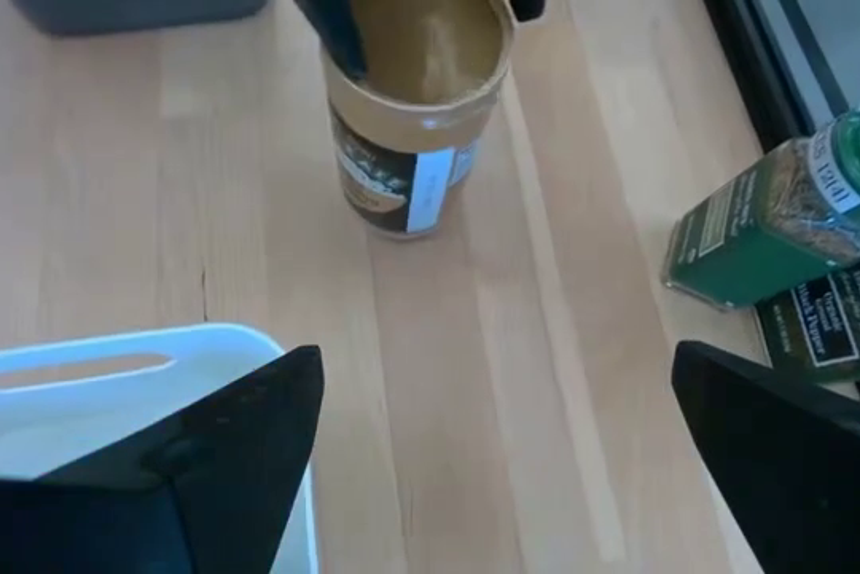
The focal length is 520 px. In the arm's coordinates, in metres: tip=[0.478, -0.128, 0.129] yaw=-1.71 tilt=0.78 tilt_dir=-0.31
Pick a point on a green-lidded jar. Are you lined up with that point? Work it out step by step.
Green-lidded jar: pixel (848, 184)
Where the gripper would land, going straight down: (422, 444)
Offset right in the image ≈ 0.131 m
Offset up in the image ≈ 0.074 m
Image right, in the arm's axes = (cos(yaw), sin(yaw)) = (cos(-1.71), sin(-1.71)) = (-0.139, -0.990)
Image up, in the arm's axes = (-sin(yaw), cos(yaw)) = (0.990, -0.139)
Move = offset right × image right + offset up × image up = 0.131 × (-0.139, -0.990) + 0.074 × (0.990, -0.139) = (0.055, -0.140) m
Goal = tip + move = (0.478, -0.128) + (0.055, -0.140) = (0.533, -0.268) m
Distance to move = √(0.055² + (-0.140)²) = 0.150 m
Lined up (within 0.02 m)? 0.150 ≥ 0.02, so no
